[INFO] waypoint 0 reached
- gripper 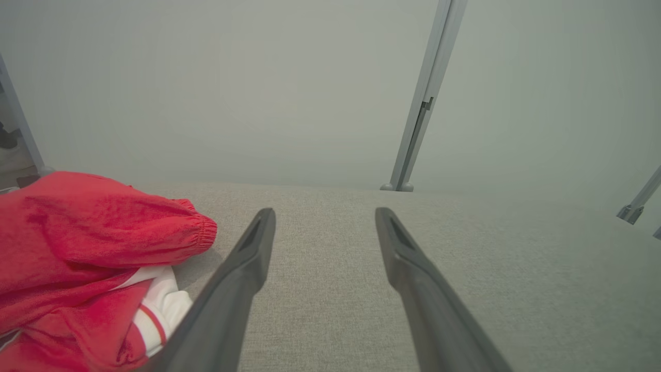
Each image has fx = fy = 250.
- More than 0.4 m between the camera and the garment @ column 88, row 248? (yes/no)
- No
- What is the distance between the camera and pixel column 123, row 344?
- 0.152 m
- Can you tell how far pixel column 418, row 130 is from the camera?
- 0.732 m
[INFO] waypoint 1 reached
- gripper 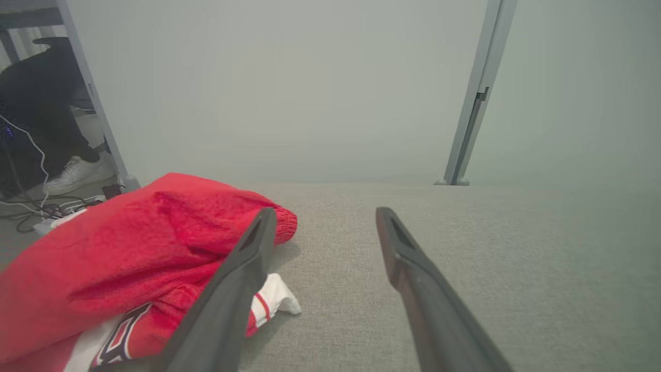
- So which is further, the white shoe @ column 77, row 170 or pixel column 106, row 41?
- The white shoe @ column 77, row 170
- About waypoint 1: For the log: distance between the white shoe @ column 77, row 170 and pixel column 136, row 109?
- 0.780 m
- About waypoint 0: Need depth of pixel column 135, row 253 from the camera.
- 0.184 m
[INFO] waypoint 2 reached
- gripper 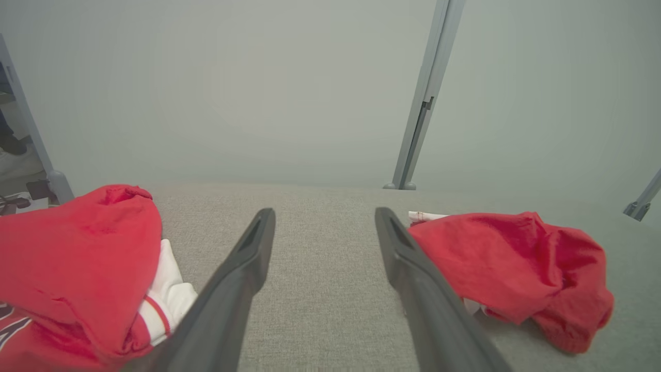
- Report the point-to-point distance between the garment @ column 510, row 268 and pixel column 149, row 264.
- 0.328 m
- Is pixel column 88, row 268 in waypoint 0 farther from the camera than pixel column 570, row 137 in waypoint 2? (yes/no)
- No
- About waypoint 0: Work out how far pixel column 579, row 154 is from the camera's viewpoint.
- 0.822 m
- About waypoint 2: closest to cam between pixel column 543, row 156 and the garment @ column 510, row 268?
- The garment @ column 510, row 268
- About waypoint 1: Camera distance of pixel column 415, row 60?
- 0.613 m
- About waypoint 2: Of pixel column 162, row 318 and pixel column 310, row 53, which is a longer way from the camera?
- Pixel column 310, row 53
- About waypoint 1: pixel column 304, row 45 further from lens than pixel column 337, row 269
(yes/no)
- Yes
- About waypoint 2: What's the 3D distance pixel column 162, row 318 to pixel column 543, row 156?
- 1.058 m
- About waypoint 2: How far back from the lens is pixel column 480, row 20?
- 0.610 m
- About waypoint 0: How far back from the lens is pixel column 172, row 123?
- 0.622 m
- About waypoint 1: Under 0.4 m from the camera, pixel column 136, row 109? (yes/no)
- No
